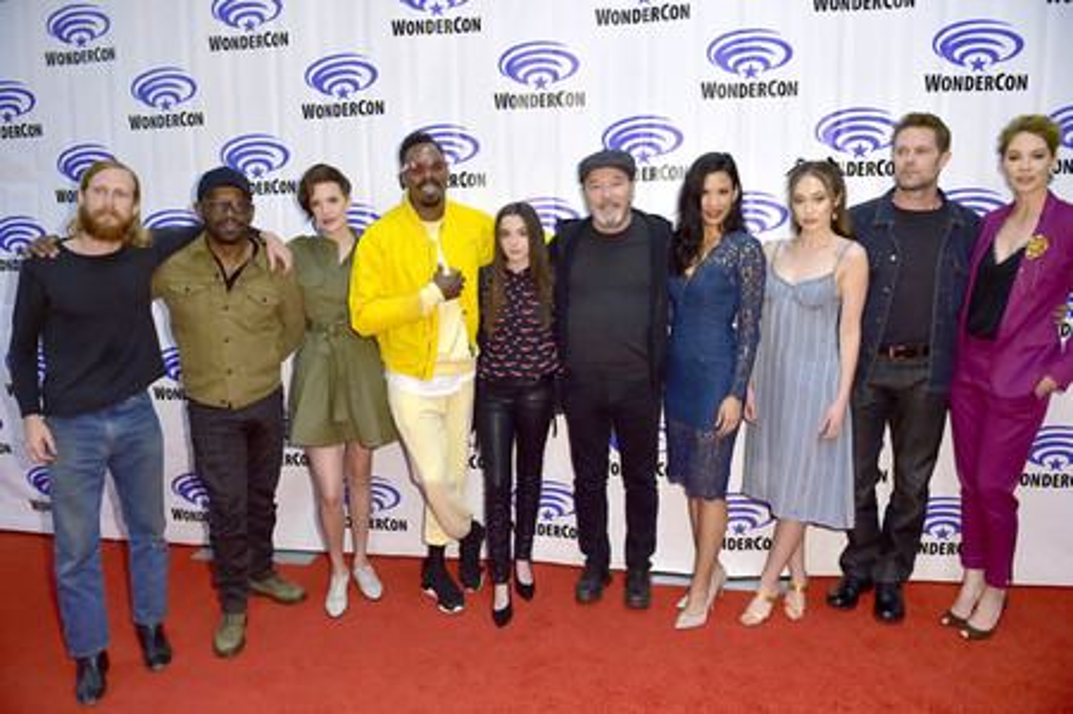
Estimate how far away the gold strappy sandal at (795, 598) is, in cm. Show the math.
Opposite edges: (794, 581), (793, 620)
True size ≈ 15.7 cm
Apparent size = √((794 - 793)² + (620 - 581)²) = 39 px
Focal length ≈ 710 px
Distance from the camera = focal length × true size / apparent size = 710 × 15.7 / 39 = 285.8 cm
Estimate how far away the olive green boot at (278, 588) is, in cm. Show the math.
Opposite edges: (250, 581), (304, 600)
True size ≈ 24.9 cm
Apparent size = √((304 - 250)² + (600 - 581)²) = 57 px
Distance from the camera = focal length × true size / apparent size = 710 × 24.9 / 57 = 310.2 cm
